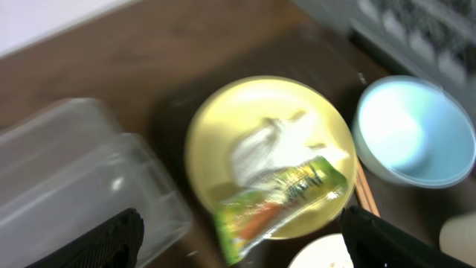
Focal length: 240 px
The off-center distance of the light blue bowl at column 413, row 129 from the gripper centerline is 214 millimetres to the right.
From the fingertips, the distance to the plate at column 258, row 97 comes to 226 millimetres.
Moving straight along its axis, the tool tip reaches the level of the light blue bowl after 196 millimetres.
